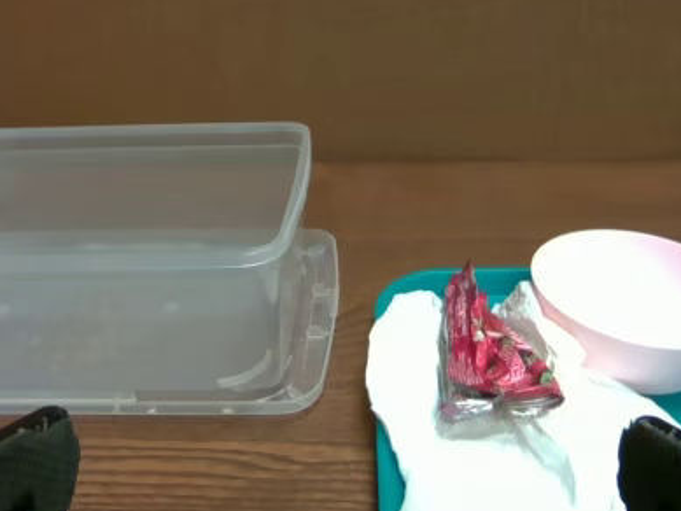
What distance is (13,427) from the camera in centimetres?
8.3

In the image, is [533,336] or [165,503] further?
[533,336]

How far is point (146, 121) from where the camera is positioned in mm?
621

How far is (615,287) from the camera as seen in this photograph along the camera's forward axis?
1.216 ft

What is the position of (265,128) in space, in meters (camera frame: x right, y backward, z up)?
(-0.053, -0.401, 0.090)

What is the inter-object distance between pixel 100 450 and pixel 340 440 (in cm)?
12.7

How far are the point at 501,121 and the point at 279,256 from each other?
0.396m

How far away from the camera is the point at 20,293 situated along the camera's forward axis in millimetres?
290

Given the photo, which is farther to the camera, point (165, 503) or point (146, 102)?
point (146, 102)

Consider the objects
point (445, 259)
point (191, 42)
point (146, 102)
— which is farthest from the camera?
point (146, 102)

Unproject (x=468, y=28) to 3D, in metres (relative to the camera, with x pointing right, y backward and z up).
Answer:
(0.123, -0.536, 0.218)

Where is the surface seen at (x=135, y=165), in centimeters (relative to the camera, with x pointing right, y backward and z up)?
(-15.5, -43.1, 6.8)

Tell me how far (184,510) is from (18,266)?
0.141m

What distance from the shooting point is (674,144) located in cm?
58.6

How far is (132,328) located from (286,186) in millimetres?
168

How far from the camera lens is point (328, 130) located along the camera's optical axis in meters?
0.605

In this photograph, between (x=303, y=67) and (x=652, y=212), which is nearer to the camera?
(x=652, y=212)

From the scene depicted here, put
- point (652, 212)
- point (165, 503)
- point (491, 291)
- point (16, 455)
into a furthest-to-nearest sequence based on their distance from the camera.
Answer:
point (652, 212), point (491, 291), point (165, 503), point (16, 455)

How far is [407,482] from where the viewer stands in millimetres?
259

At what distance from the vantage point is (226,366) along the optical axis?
321mm

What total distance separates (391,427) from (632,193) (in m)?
0.384

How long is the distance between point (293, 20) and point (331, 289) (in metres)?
0.289

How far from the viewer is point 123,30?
566mm
